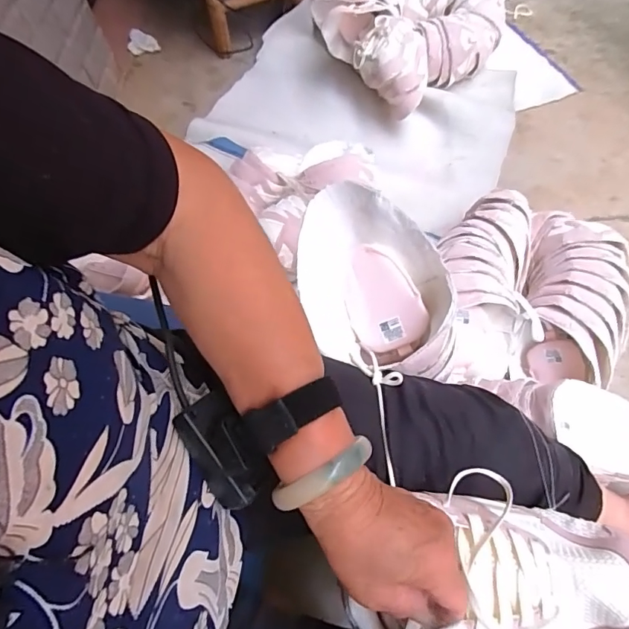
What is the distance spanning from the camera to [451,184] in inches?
40.93

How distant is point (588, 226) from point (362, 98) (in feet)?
2.56

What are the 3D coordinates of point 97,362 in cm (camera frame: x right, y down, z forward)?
(-10.4, 2.3, 22.8)

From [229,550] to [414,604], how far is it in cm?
12.5

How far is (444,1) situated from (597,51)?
0.47 meters

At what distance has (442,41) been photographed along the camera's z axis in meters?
1.13

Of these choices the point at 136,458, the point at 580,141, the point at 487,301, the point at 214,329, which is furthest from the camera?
the point at 580,141

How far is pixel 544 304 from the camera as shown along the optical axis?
0.72 meters

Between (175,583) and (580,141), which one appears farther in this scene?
(580,141)

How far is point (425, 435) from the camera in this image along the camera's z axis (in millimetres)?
370

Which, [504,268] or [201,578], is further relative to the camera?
[504,268]

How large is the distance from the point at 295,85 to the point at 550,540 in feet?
4.37

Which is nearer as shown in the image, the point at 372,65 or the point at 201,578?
the point at 201,578

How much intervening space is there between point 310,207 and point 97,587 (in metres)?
0.39

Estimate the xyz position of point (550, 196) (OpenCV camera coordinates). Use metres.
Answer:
(0.539, -0.268, 1.030)

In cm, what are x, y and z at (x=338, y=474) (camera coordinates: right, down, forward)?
(1.4, 9.0, 25.9)

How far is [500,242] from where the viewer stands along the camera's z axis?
2.553 ft

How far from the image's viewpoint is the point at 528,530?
0.33 m

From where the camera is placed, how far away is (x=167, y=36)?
1553mm

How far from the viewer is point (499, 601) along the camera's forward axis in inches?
11.70

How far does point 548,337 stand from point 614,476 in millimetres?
245

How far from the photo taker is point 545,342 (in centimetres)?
73.4

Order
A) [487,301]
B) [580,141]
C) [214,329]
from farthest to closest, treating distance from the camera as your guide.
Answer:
[580,141]
[487,301]
[214,329]
